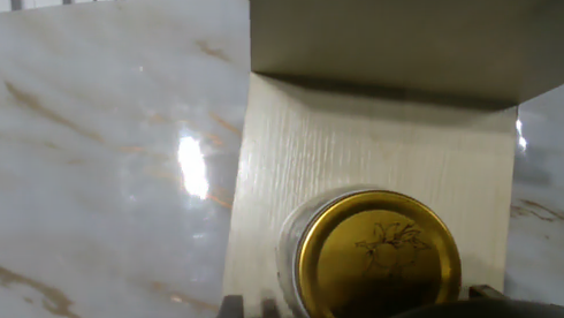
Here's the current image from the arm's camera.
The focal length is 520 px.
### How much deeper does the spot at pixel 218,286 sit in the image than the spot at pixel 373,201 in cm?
About 20.9 centimetres further away.

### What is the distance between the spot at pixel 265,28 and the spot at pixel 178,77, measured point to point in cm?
Roughly 24.7 centimetres in a straight line.

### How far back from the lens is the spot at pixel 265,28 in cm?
Approximately 21.3 centimetres.

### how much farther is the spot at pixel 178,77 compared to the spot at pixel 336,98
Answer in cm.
Around 13.4 centimetres, I think.

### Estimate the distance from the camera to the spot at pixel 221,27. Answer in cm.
Somewhere near 45.2 centimetres.

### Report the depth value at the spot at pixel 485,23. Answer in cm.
It's 19.9 centimetres away.

